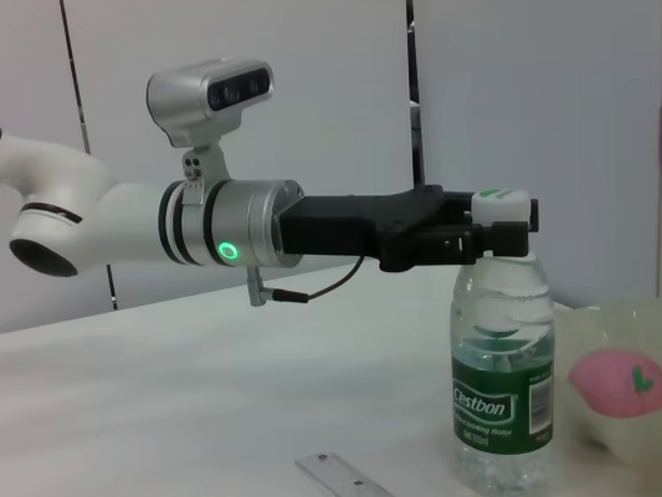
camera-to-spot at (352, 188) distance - 98.5 centimetres.
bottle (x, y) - (501, 384)
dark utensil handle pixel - Not in frame.
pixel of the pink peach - (621, 384)
